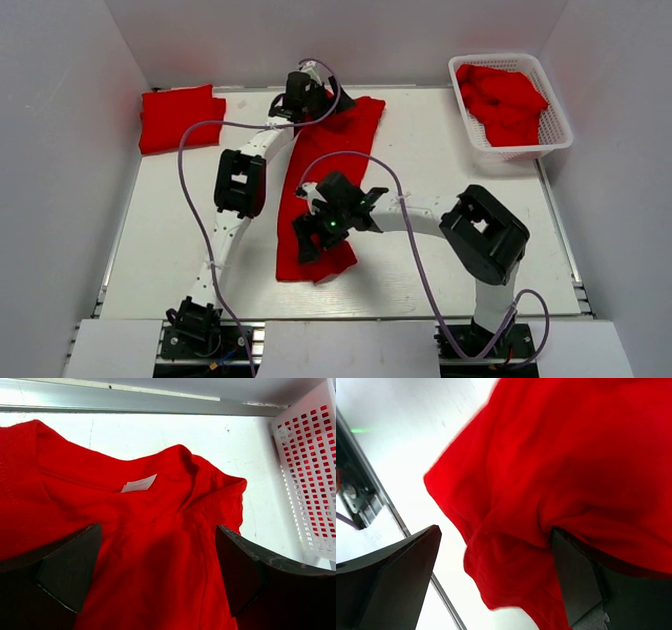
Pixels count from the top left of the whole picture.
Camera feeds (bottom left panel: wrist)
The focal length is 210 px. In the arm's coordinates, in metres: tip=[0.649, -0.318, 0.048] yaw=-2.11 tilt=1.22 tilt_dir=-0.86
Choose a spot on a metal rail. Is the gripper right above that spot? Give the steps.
Metal rail: at (158, 401)
Going straight down, the gripper lands at: (133, 532)
Gap right in the picture ~ 0.030 m
Gap up in the picture ~ 0.146 m
Picture right, in the arm's axes = (cos(yaw), sin(yaw)) = (cos(-2.11), sin(-2.11)) = (-0.513, -0.858)
Picture up, in the arm's axes = (-sin(yaw), cos(yaw)) = (0.858, -0.513)
Move = gap right * picture right + gap up * picture up = 0.030 * (-0.513, -0.858) + 0.146 * (0.858, -0.513) = (0.110, -0.101) m
Goal = tip + move = (0.649, -0.318) + (0.110, -0.101) = (0.759, -0.419) m
Length of the move = sqrt(0.110**2 + (-0.101)**2) = 0.149 m
Lined up (within 0.02 m)? 0.149 >= 0.02, so no
